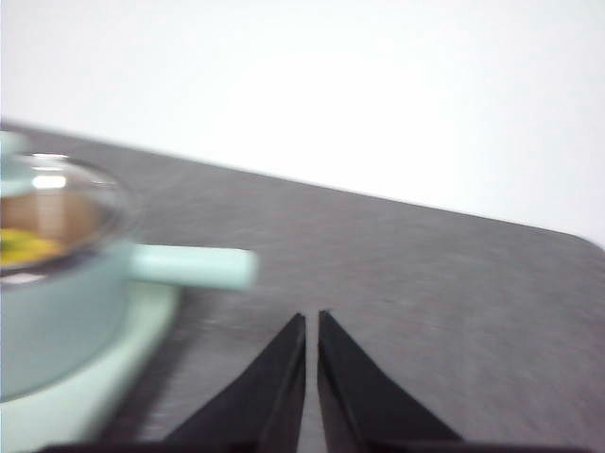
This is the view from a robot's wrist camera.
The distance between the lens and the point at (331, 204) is 0.689 meters.
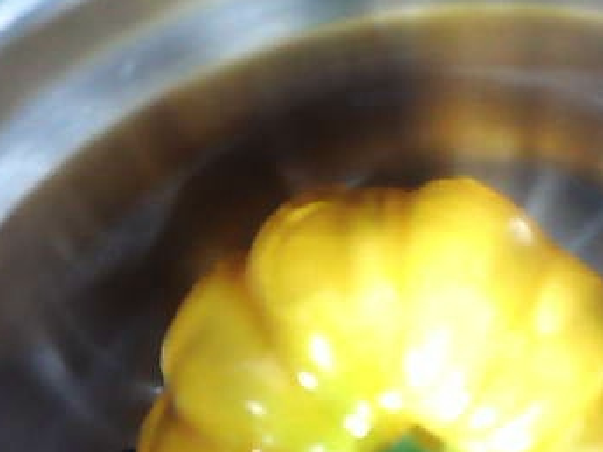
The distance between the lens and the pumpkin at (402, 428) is 0.096 meters.
